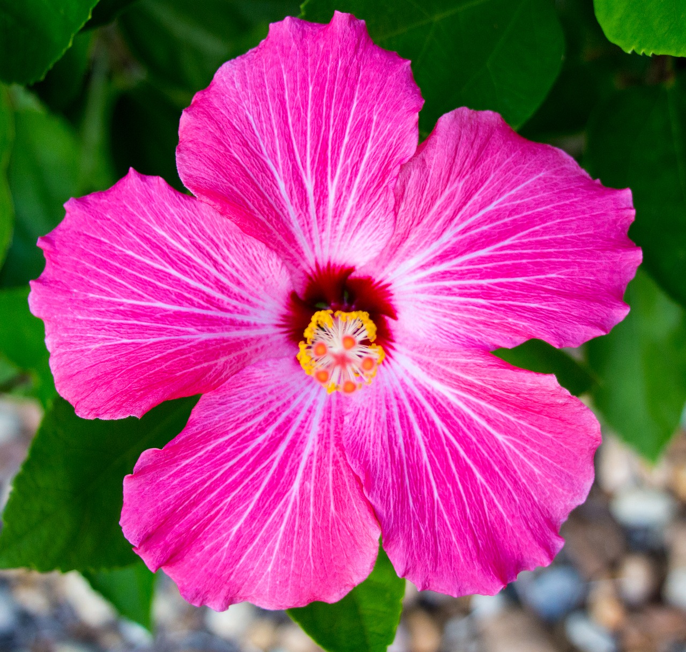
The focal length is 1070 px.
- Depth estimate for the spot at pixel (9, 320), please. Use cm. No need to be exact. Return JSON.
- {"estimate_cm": 33}
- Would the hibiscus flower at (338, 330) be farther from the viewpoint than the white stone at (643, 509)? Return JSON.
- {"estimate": false}
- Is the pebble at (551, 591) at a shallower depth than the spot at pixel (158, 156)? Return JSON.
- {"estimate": false}
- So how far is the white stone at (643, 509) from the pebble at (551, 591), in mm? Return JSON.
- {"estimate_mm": 58}
